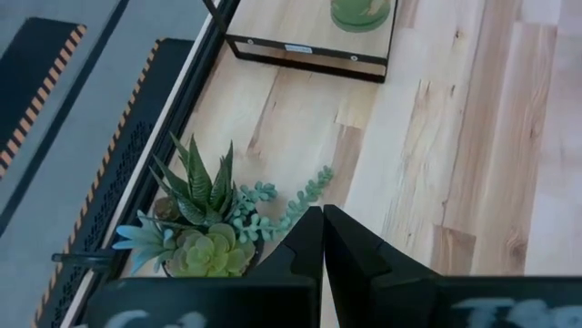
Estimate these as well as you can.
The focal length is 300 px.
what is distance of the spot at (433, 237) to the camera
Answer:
11.6 in
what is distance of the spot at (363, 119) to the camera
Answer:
13.6 in
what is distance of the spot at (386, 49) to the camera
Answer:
12.5 in
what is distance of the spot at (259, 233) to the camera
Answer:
10.8 in
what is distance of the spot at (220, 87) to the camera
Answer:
15.7 in
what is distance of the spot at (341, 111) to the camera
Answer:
13.9 in
